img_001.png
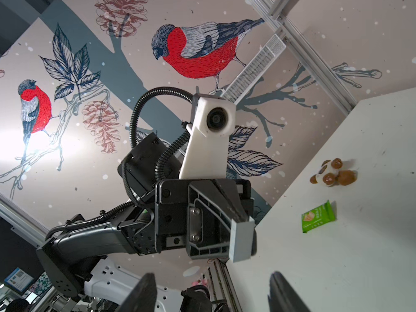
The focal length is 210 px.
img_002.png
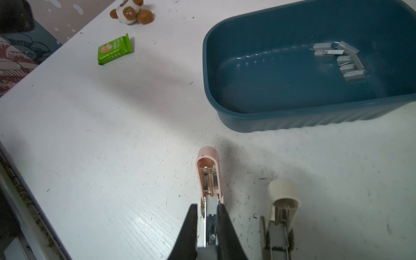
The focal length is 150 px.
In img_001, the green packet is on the right.
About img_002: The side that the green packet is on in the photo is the left.
